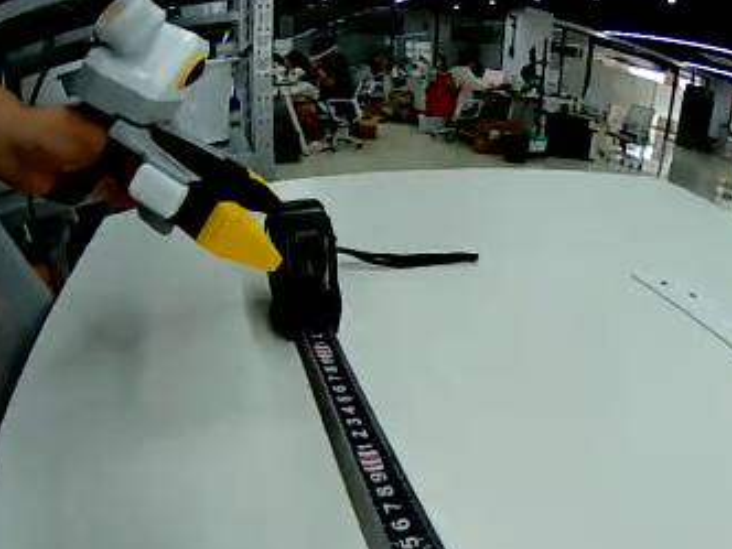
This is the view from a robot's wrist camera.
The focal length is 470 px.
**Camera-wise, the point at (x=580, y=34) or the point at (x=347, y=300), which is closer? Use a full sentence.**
Measured from the camera, the closer of the point at (x=580, y=34) and the point at (x=347, y=300) is the point at (x=347, y=300).

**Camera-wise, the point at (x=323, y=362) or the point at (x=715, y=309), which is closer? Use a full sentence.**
Measured from the camera, the closer of the point at (x=323, y=362) and the point at (x=715, y=309) is the point at (x=323, y=362).

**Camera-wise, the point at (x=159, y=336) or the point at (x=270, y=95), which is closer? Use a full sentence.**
Measured from the camera, the closer of the point at (x=159, y=336) and the point at (x=270, y=95) is the point at (x=159, y=336).

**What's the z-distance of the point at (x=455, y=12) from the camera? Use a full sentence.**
The point at (x=455, y=12) is at a depth of 602.5cm.

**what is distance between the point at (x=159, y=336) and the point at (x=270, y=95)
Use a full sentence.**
The estimated distance from the point at (x=270, y=95) to the point at (x=159, y=336) is 92.8cm.

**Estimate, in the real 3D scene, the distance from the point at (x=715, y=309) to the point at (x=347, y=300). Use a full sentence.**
distance from the point at (x=715, y=309) to the point at (x=347, y=300) is roughly 36.6cm

